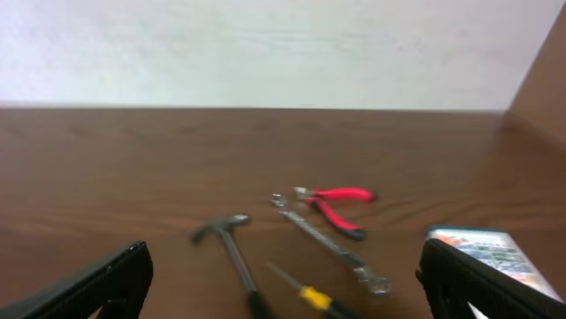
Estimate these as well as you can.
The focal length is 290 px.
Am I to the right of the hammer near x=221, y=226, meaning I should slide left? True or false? True
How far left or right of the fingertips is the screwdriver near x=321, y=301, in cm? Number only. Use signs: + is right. +3.5
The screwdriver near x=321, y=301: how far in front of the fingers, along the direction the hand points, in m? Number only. 0.101
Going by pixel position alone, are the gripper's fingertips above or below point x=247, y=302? Above
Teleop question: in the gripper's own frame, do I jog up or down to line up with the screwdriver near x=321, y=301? down
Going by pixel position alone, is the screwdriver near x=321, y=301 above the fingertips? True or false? False
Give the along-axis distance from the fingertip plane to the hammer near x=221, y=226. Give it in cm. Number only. 18.5
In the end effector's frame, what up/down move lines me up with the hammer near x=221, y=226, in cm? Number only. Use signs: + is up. -12.9
